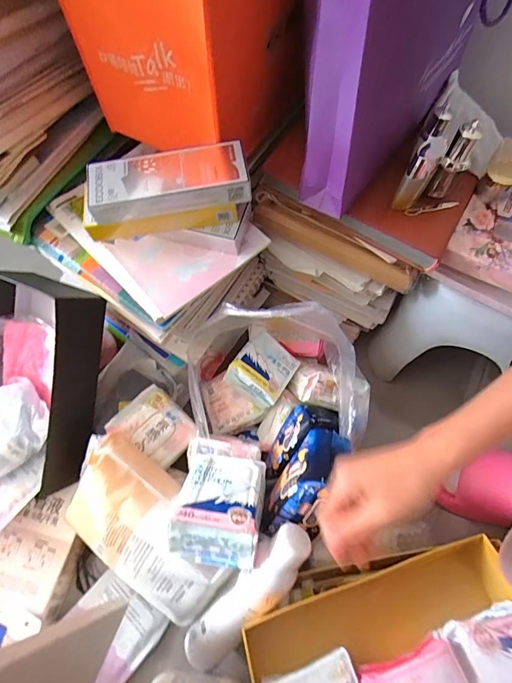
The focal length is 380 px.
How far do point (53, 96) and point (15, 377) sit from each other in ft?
1.371

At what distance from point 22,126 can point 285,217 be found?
0.359 m

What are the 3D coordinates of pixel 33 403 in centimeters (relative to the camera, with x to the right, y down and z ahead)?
(-32.7, 9.1, 55.3)

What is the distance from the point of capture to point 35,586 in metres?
0.530

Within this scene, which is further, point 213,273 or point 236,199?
point 213,273

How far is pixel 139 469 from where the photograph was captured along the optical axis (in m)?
0.491

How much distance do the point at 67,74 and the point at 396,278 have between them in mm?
514

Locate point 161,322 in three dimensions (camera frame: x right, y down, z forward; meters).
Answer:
(-0.118, -0.024, 0.468)

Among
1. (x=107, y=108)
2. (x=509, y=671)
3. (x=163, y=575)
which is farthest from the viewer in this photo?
(x=107, y=108)

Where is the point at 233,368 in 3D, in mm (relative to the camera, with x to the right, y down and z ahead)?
(-33, 40, 558)

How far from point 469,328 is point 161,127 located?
49.5 centimetres

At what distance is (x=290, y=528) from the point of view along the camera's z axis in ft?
1.367

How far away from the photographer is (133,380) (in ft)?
2.054

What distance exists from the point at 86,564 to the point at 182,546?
0.868 feet

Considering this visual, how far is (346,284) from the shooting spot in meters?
0.544

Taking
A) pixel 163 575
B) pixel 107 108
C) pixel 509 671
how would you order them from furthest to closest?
pixel 107 108, pixel 163 575, pixel 509 671

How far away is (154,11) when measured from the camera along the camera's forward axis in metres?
0.374

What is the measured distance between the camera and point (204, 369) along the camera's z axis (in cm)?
60.2

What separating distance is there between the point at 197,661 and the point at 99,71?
0.761m

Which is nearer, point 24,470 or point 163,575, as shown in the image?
point 163,575

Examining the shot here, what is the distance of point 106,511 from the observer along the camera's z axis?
0.463 m

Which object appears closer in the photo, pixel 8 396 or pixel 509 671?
pixel 509 671

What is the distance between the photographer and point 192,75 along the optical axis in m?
0.413
